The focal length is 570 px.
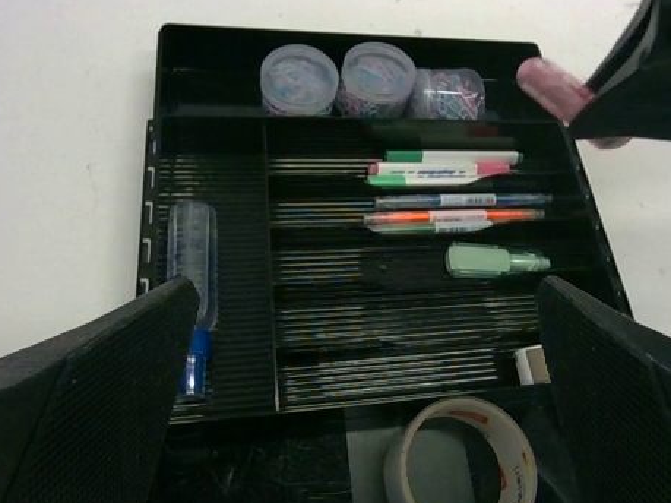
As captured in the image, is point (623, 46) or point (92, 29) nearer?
point (623, 46)

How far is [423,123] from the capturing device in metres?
0.447

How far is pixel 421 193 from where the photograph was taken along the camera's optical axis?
461mm

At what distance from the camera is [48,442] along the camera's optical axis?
0.304 feet

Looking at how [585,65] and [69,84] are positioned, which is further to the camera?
[585,65]

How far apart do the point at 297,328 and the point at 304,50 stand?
0.214 m

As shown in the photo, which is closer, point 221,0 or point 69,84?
point 69,84

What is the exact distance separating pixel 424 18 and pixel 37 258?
40.5cm

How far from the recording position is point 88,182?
1.431 feet

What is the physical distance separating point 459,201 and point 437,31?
0.667ft

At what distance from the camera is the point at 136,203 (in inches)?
17.07

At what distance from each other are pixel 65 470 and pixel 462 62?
0.477 metres

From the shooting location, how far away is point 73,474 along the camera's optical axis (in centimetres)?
10.0

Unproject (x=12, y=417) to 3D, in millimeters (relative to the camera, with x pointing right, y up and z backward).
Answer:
(-44, -23, -84)

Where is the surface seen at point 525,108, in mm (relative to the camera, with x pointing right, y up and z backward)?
(175, 131, -506)

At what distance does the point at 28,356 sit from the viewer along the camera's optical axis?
0.102 m

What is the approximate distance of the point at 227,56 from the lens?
1.552ft

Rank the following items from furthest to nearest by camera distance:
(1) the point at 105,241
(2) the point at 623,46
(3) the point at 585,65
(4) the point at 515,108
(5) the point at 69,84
1. (3) the point at 585,65
2. (4) the point at 515,108
3. (5) the point at 69,84
4. (1) the point at 105,241
5. (2) the point at 623,46

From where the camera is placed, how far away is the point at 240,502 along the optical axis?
355 millimetres

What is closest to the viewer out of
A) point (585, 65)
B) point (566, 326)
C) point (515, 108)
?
point (566, 326)

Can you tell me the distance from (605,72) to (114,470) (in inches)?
11.87

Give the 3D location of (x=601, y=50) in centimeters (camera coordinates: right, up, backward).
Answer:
(28.3, 21.4, -57.1)

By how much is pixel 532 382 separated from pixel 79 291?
1.021 feet
